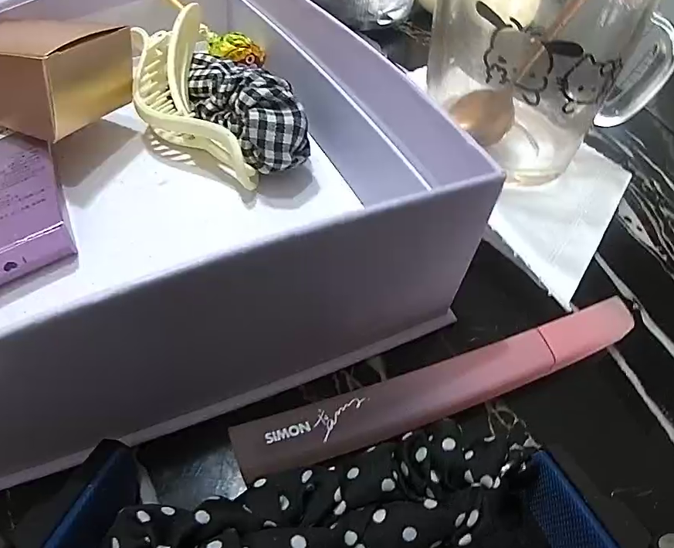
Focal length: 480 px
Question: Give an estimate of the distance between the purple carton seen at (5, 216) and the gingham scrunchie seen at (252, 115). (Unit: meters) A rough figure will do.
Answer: 0.09 m.

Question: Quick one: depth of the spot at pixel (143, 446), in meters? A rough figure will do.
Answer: 0.11 m.

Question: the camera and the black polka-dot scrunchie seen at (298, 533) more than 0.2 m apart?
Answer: No.

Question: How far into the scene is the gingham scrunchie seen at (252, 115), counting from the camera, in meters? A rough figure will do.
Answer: 0.15 m.

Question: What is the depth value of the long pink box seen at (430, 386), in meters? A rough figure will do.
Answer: 0.12 m.

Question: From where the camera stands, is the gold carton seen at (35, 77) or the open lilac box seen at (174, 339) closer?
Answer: The open lilac box.

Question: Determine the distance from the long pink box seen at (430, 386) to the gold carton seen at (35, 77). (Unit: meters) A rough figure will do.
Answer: 0.16 m.

